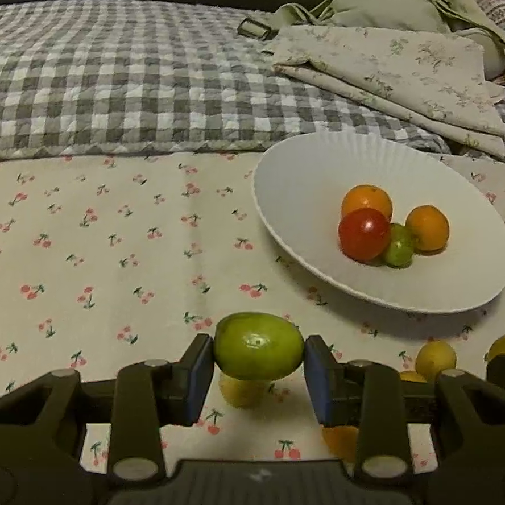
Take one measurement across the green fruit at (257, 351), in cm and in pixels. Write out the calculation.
True size ~ 2.6 cm
Endpoints: (253, 383), (263, 313)
Size in the image = sqrt((263 - 253)**2 + (383 - 313)**2) = 71 px
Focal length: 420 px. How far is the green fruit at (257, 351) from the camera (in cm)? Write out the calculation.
Distance from the camera = focal length * true size / size in the image = 420 * 2.6 / 71 = 15.4 cm
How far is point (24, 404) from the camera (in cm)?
7.9
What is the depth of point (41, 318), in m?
0.243
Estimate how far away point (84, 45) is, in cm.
42.2
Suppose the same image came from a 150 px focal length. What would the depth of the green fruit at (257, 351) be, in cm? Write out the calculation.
Distance from the camera = focal length * true size / size in the image = 150 * 2.6 / 71 = 5.5 cm
